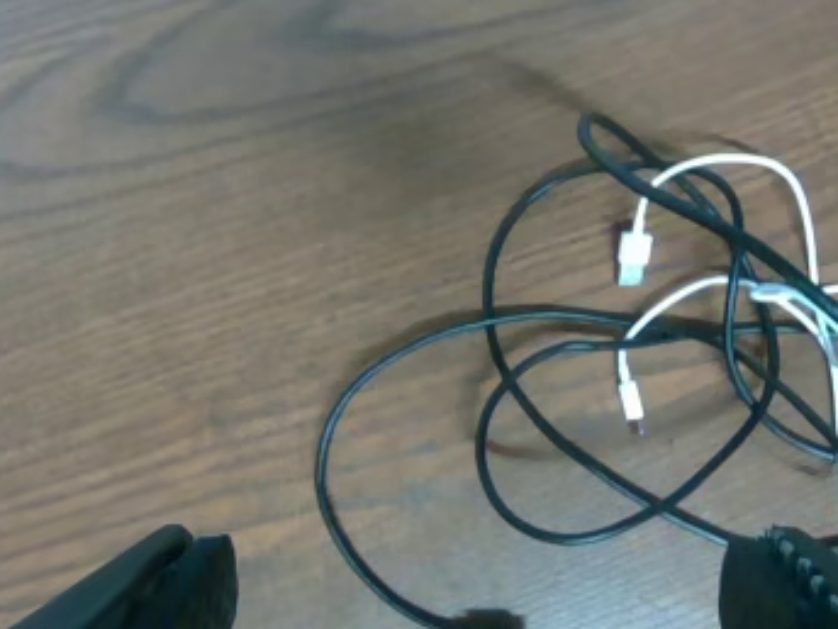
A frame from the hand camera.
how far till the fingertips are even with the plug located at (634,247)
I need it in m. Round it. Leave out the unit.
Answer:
0.28
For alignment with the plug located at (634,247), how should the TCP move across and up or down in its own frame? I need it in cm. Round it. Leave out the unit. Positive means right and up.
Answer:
(7, -8)
